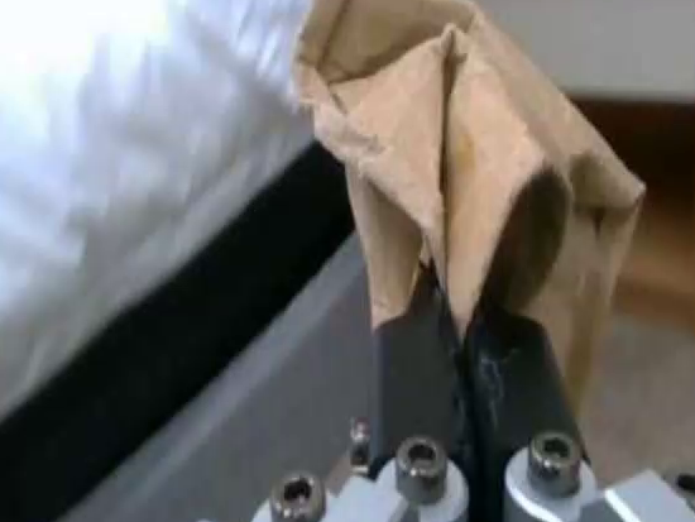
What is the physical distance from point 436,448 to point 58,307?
577 millimetres

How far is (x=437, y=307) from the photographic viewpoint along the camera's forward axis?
4.98 inches

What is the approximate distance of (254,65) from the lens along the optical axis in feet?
2.323

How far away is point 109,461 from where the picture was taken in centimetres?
70.5

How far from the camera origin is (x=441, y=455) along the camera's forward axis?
0.302 feet

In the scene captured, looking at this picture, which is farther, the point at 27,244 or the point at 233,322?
the point at 233,322

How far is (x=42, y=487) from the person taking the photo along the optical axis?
25.69 inches

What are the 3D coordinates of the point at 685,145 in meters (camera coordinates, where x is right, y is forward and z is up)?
(0.581, 1.035, 0.148)

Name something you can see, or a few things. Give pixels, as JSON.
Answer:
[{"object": "paper", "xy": [460, 156]}]

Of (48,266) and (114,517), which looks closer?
(48,266)

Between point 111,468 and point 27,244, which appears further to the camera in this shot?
point 111,468

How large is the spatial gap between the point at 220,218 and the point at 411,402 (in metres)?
0.674

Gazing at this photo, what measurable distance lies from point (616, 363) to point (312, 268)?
1.468ft

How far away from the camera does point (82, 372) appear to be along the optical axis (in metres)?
0.668

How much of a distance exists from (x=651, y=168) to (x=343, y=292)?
56.8cm

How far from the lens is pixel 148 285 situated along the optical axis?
2.280ft

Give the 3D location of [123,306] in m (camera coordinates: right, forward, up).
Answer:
(-0.238, 0.680, -0.038)

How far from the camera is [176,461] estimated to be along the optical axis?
722 mm
